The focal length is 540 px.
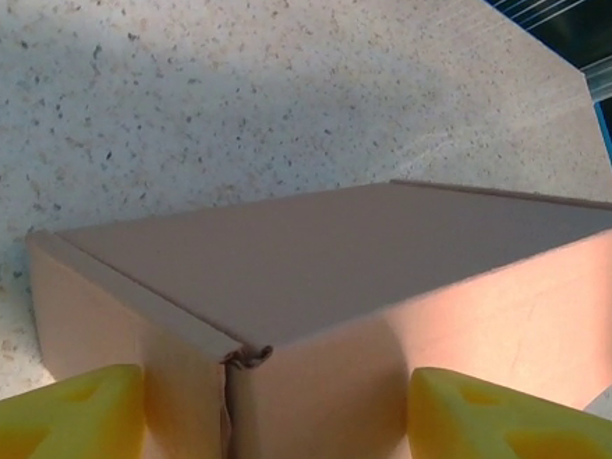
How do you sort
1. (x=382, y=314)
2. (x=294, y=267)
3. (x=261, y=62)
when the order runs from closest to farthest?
1. (x=382, y=314)
2. (x=294, y=267)
3. (x=261, y=62)

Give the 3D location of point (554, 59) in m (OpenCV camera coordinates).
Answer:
(0.269, -0.185, 0.596)

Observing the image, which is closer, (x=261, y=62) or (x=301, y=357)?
(x=301, y=357)

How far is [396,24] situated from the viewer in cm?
36.1

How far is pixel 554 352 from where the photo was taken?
128mm

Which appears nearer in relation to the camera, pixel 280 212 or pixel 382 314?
pixel 382 314

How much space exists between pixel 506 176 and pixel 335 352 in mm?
377

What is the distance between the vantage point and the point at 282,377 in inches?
2.97

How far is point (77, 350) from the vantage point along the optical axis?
0.403 feet

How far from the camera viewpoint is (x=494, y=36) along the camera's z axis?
19.10 inches

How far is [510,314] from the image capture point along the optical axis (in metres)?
0.11

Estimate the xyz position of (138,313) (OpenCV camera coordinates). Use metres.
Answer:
(-0.029, 0.014, 0.092)

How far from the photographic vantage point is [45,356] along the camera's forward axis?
0.485ft

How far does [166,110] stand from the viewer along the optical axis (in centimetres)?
20.7

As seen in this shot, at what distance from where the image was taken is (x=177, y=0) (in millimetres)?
225

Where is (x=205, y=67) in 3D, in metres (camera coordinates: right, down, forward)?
(-0.043, -0.069, 0.227)

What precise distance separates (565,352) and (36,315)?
137 millimetres

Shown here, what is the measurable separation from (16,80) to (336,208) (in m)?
0.11

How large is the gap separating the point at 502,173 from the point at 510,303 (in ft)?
1.07

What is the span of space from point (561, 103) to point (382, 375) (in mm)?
562

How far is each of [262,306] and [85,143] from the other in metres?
0.12

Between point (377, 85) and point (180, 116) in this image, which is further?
point (377, 85)

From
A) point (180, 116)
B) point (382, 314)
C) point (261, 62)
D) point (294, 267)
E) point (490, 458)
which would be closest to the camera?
point (490, 458)
